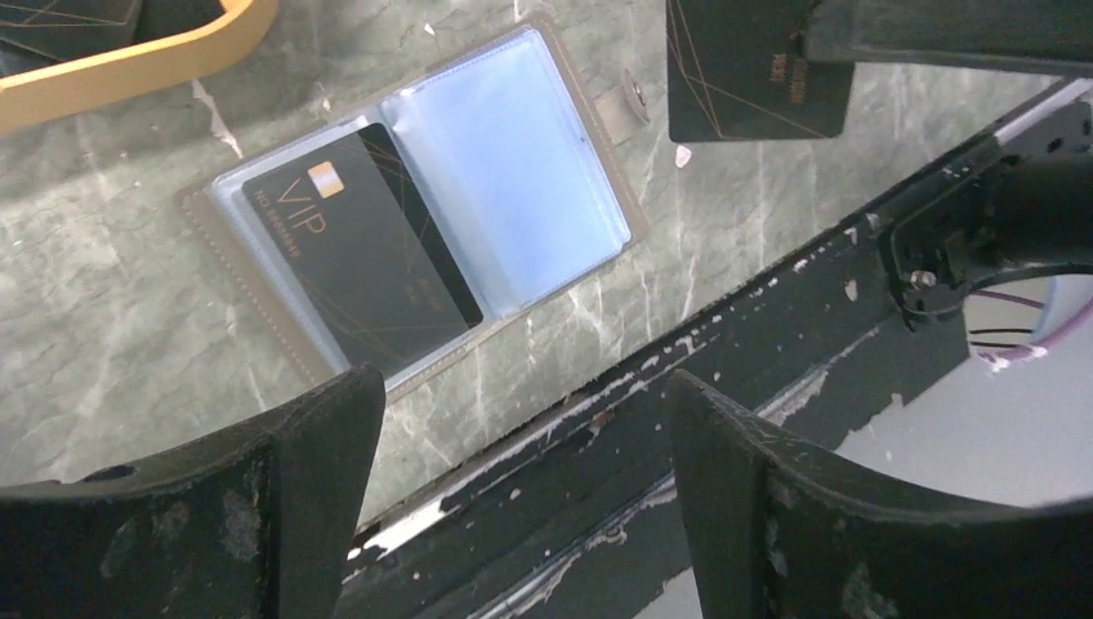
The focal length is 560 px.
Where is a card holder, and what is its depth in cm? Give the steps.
Position in the image: (411, 225)
Opposite edges: (260, 310), (606, 134)
Apparent size = √((606 - 260)² + (310 - 134)²) = 388 px
True size ≈ 15.7 cm
Distance = focal length × true size / apparent size = 560 × 15.7 / 388 = 22.7 cm
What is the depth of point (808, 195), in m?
0.296
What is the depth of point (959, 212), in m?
0.325
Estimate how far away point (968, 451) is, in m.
0.369
